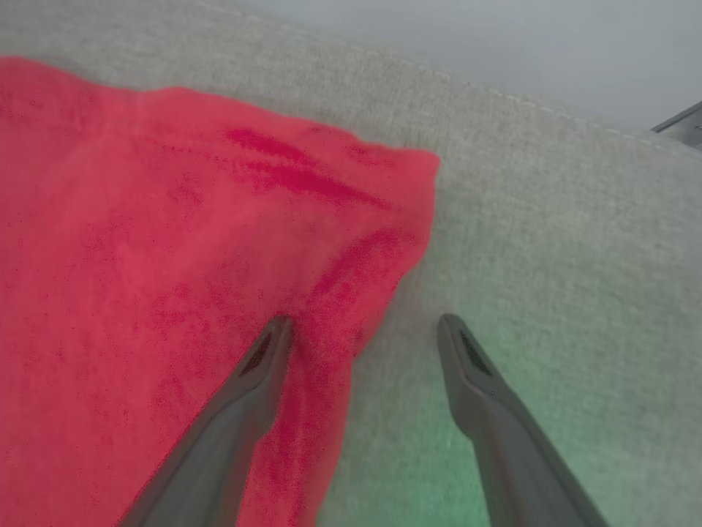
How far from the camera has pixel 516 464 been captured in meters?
0.062

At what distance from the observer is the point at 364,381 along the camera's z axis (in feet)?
0.353

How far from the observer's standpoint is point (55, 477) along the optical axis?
0.336ft

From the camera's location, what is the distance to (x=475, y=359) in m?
0.088

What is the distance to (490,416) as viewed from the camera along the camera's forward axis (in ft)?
0.235

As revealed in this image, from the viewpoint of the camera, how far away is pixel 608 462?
0.105m

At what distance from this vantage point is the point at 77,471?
0.337 feet

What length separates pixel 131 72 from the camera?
12.8 cm

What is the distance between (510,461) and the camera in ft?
0.207
